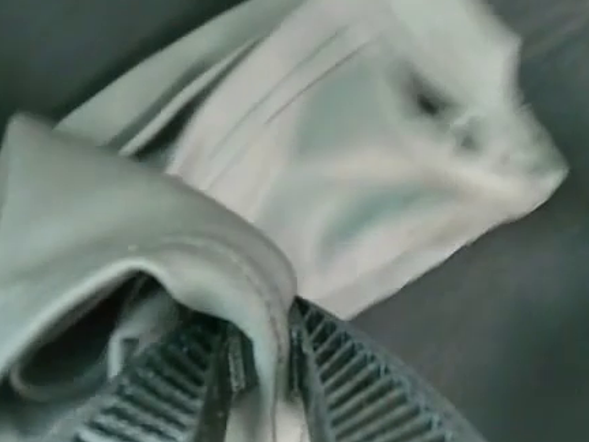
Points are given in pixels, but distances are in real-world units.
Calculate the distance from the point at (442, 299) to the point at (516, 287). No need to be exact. approximately 3 cm
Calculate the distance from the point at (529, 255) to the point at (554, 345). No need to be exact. approximately 4 cm
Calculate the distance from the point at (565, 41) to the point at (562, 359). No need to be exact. approximately 12 cm
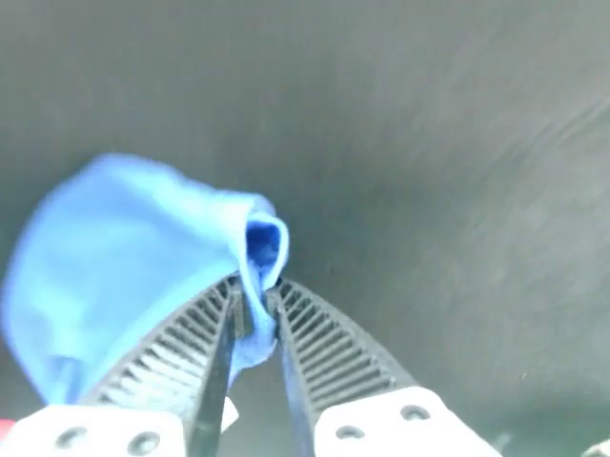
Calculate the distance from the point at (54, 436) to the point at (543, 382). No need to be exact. approximately 27 cm
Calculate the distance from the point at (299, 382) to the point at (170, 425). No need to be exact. approximately 3 cm
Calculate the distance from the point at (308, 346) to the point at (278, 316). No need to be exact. approximately 2 cm
